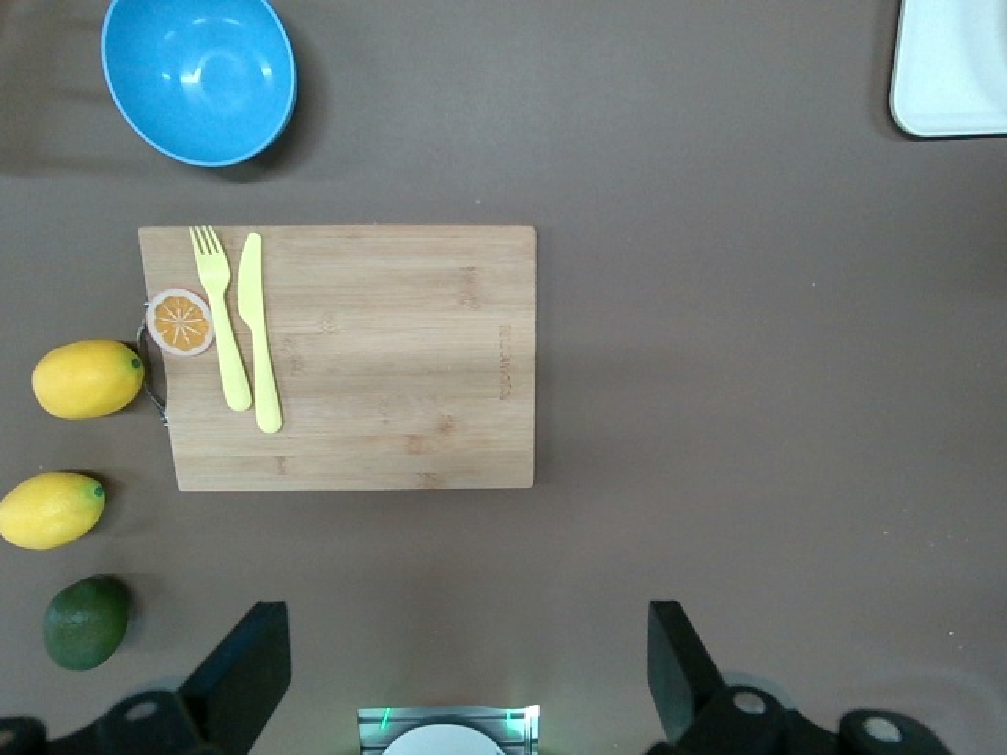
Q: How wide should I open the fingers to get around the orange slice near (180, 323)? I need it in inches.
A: Around 2.2 inches across.
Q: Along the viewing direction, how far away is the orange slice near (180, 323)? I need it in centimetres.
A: I'd say 51.7 centimetres.
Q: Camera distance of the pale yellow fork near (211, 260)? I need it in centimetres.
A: Its depth is about 50.2 centimetres.
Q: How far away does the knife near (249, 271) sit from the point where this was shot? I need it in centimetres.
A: Approximately 50.8 centimetres.
